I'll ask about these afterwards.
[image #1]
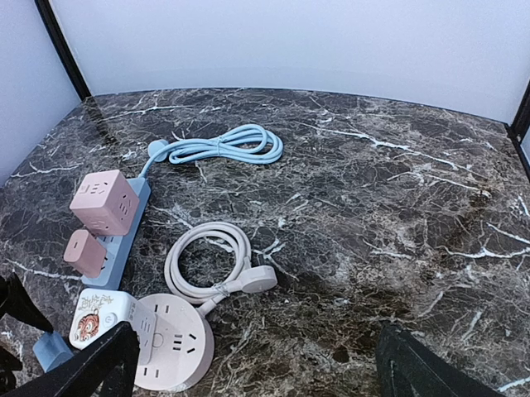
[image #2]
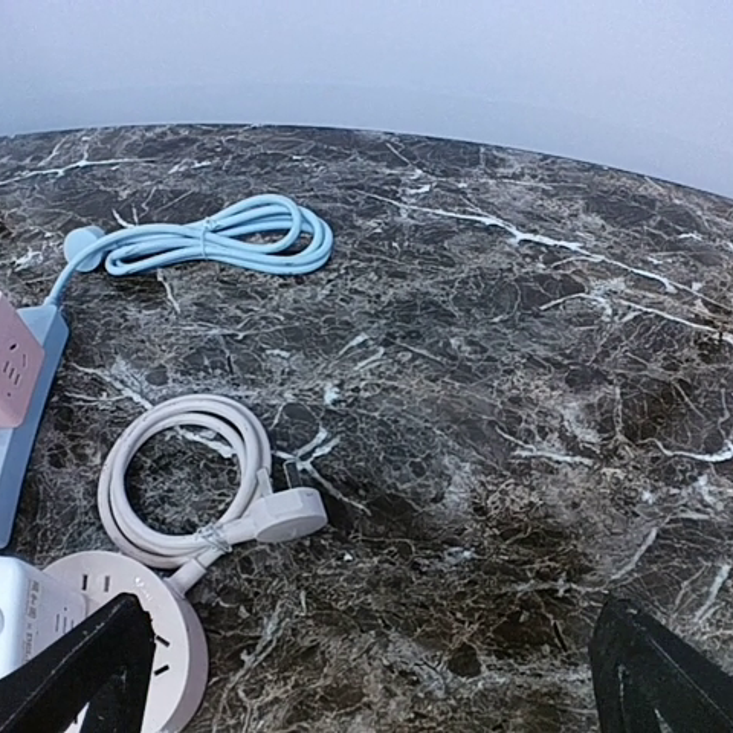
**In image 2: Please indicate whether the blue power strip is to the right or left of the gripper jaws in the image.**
left

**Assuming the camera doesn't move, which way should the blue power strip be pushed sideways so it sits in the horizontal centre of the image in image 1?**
right

